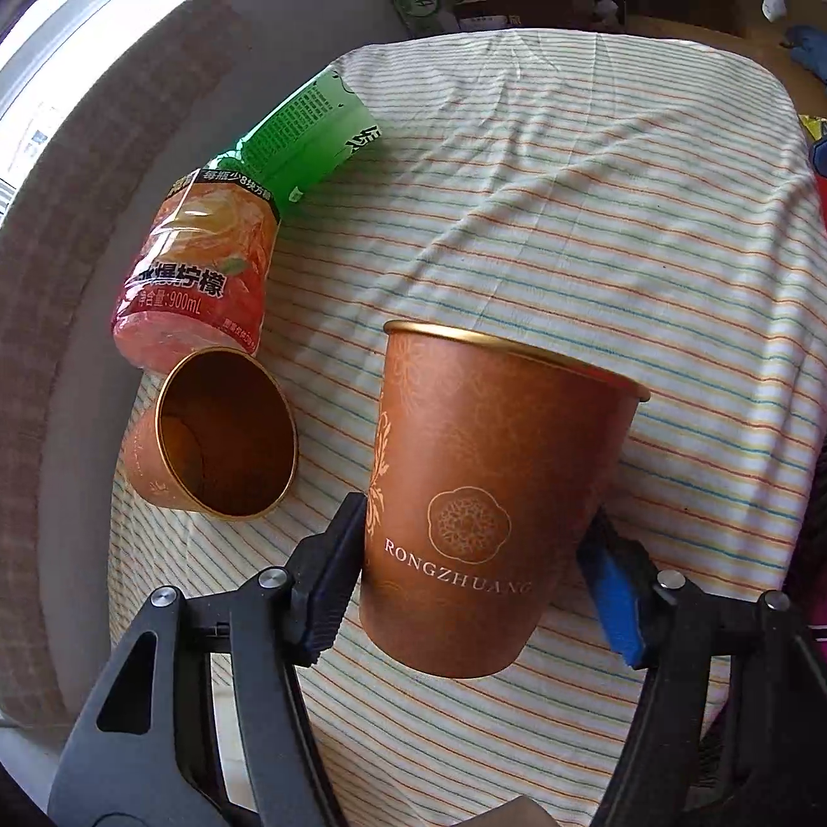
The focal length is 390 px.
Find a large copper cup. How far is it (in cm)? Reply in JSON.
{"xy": [499, 440], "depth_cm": 7.3}
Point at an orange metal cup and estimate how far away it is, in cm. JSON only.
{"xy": [216, 446], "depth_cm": 17.4}
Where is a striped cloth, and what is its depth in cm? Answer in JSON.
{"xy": [612, 202], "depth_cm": 14.9}
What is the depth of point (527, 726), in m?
0.11
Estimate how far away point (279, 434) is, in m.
0.17
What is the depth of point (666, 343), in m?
0.13
